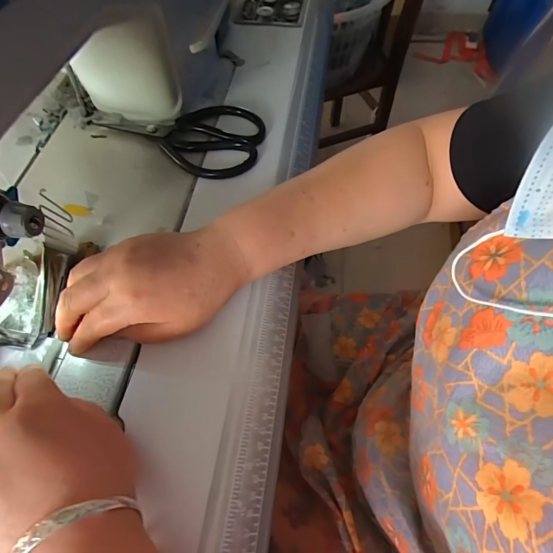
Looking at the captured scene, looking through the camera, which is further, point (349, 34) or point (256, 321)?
point (349, 34)

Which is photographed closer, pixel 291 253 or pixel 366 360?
pixel 291 253

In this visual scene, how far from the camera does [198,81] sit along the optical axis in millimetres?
395

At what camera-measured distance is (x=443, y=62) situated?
1.966 meters

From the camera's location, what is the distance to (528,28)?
159.7 centimetres

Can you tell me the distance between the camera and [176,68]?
0.354m

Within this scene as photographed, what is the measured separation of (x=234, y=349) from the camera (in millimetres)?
275

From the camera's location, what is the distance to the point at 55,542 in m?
0.163

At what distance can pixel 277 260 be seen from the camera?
273 mm

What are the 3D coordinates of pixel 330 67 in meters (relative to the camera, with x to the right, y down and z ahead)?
(0.138, -0.541, 0.898)

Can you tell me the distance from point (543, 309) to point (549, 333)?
12 millimetres

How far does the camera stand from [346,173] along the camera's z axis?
29.7 cm

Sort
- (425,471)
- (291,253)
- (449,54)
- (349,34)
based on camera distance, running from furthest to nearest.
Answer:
(449,54) > (349,34) > (291,253) > (425,471)

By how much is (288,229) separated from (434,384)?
0.481ft

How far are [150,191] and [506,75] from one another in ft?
3.448

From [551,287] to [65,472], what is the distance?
0.259 m

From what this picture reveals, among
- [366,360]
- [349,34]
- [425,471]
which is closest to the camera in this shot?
[425,471]

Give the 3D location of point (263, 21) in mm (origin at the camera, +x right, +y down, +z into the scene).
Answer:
(-19, -367, 500)

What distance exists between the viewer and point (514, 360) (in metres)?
0.175

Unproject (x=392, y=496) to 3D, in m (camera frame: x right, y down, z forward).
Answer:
(0.097, 0.184, 0.289)

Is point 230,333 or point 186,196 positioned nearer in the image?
point 230,333

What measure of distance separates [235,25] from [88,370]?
1.641ft

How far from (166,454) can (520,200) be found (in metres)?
0.252
